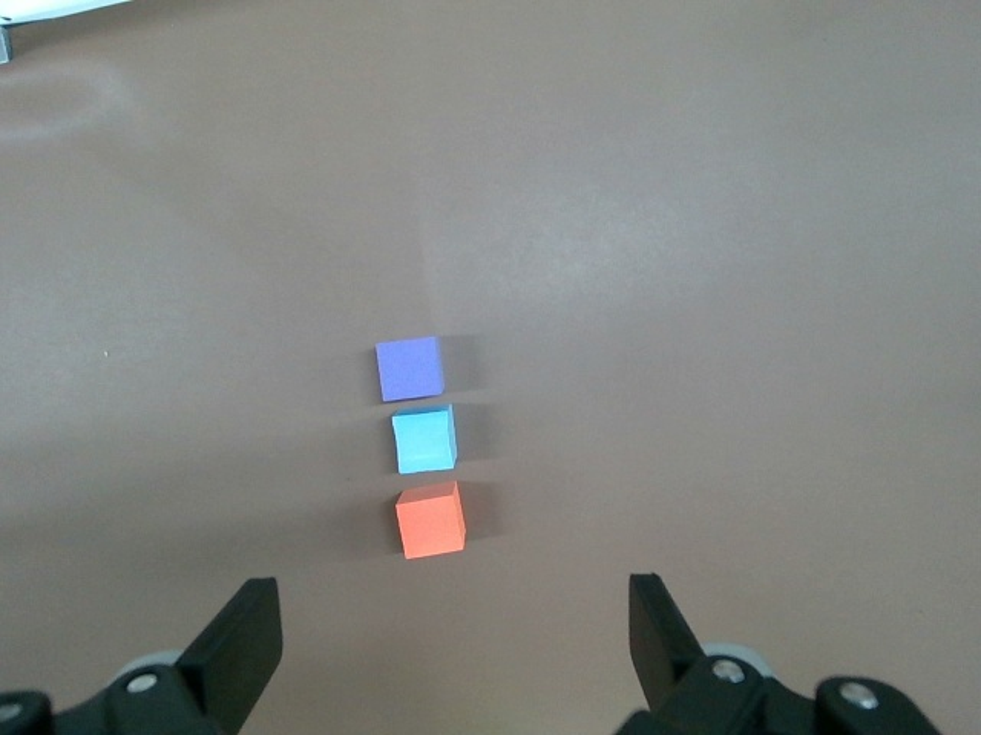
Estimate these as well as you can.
So how far is the orange block at (431, 512) from the sky-blue block at (423, 429)? Answer: about 8.8cm
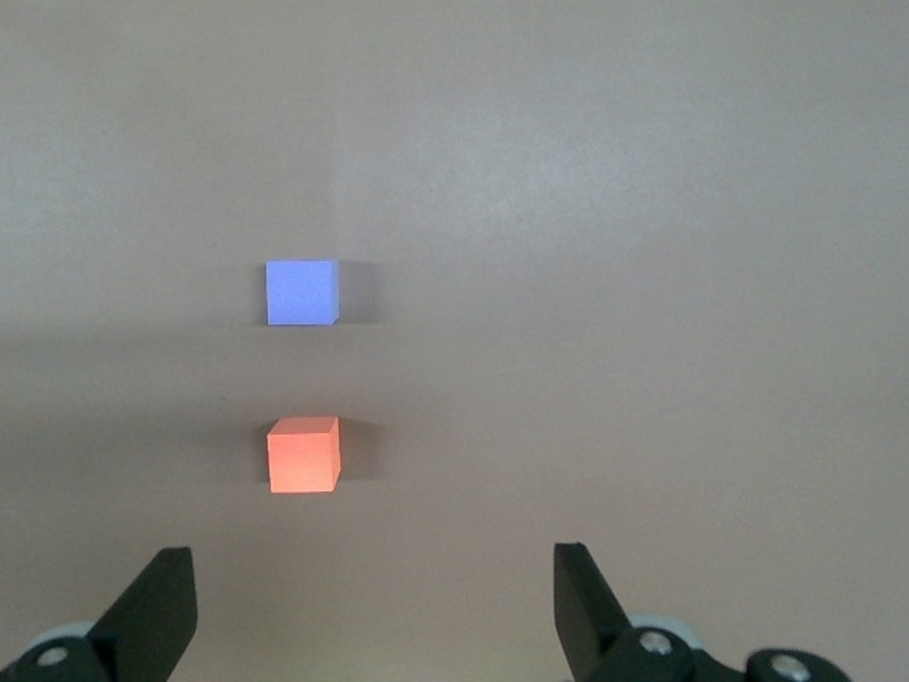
So how far is the sky-blue block at (301, 284) from the orange block at (304, 444)? Answer: about 15.7cm
